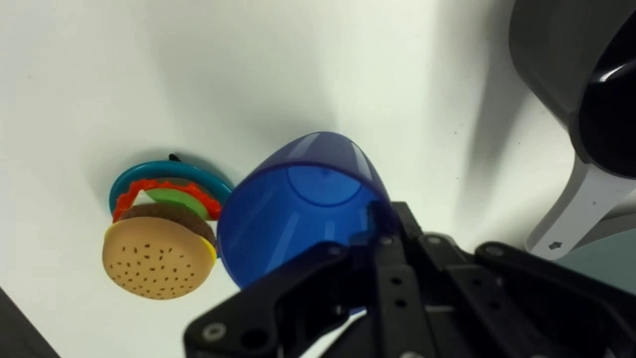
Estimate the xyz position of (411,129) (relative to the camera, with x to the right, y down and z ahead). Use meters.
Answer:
(0.060, -0.033, 0.239)

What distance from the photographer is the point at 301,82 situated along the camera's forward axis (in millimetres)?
220

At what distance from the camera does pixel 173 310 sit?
1.114 feet

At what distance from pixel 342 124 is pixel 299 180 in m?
0.050

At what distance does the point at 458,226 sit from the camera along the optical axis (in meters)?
0.288

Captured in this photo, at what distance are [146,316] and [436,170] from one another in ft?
0.965

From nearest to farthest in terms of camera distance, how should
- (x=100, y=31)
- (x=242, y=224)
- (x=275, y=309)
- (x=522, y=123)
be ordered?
(x=275, y=309) → (x=242, y=224) → (x=100, y=31) → (x=522, y=123)

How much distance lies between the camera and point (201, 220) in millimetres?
229

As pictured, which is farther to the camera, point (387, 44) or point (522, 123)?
point (522, 123)

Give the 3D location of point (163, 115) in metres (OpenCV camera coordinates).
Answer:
(-0.098, -0.041, 0.230)

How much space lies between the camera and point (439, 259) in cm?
11.6

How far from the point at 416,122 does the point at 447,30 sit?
5.7 cm

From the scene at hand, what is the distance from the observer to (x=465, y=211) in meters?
0.279

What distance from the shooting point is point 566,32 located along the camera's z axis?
154 mm

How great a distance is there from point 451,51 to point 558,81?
63 mm

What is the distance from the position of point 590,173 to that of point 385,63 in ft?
0.394

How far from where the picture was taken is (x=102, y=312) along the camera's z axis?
33.9 centimetres

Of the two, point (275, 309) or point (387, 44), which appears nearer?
point (275, 309)

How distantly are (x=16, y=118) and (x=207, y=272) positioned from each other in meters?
0.154

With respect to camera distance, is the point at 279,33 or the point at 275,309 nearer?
the point at 275,309

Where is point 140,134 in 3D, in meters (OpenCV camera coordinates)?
(-0.116, -0.029, 0.237)

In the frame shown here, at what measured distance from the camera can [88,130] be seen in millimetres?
234

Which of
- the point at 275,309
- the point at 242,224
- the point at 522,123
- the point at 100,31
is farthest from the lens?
the point at 522,123
